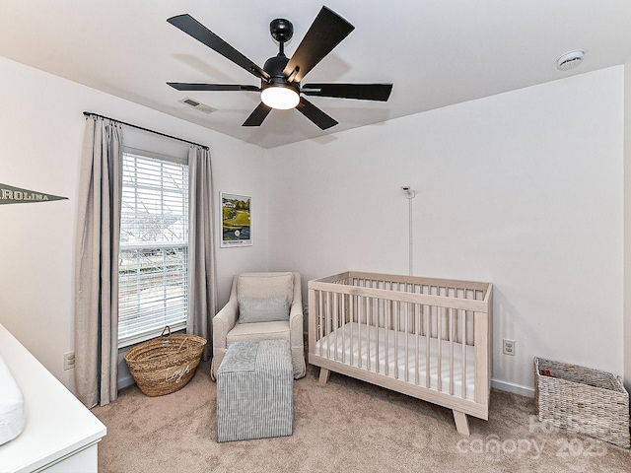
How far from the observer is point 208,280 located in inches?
120

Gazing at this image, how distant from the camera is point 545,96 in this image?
2.25m

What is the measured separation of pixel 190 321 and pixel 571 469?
2.94 metres

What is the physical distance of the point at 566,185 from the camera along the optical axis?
2203mm

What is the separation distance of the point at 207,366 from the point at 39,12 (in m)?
2.83

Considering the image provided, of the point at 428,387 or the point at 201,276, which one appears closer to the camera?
the point at 428,387

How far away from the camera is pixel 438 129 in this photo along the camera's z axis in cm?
271

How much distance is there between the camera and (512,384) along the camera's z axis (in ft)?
7.89

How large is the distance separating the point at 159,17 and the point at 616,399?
3.45m

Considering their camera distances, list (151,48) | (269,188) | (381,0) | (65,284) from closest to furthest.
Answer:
(381,0) < (151,48) < (65,284) < (269,188)

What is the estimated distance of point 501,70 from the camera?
2078 millimetres

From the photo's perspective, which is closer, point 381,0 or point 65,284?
point 381,0

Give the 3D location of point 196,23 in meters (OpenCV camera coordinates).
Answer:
(-0.45, -0.81, 1.12)

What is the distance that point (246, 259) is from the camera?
144 inches

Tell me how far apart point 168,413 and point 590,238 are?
10.9 ft

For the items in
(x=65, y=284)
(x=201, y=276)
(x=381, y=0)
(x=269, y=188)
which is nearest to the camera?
(x=381, y=0)

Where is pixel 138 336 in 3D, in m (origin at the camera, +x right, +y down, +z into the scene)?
(-1.57, 0.89, 2.62)

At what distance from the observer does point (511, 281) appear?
94.7 inches

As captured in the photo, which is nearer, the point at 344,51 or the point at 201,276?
the point at 344,51

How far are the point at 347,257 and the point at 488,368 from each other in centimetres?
172

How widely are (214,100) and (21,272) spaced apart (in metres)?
1.88

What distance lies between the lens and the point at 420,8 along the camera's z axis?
1496mm

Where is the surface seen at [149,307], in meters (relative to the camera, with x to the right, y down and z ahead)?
(-1.53, 0.66, 2.72)
